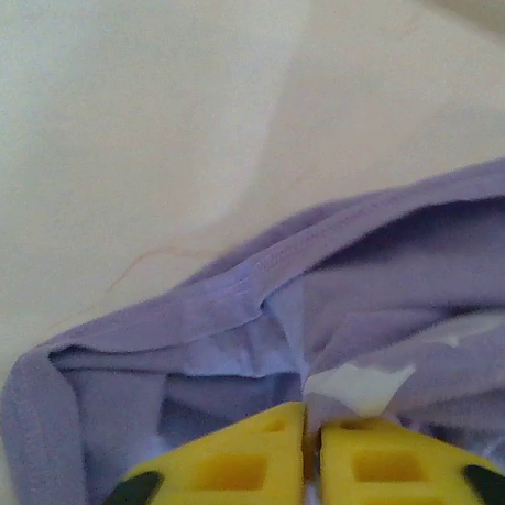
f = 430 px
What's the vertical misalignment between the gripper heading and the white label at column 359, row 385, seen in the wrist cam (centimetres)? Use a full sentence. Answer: The up/down offset of the white label at column 359, row 385 from the tool axis, in the gripper frame, is 1.2 centimetres up.
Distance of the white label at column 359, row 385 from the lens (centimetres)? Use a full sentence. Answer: The distance between the lens and the white label at column 359, row 385 is 8.7 centimetres.
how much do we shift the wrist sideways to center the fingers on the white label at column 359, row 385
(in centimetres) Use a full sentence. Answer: The left/right displacement of the white label at column 359, row 385 relative to the tool tip is 0.9 centimetres right.
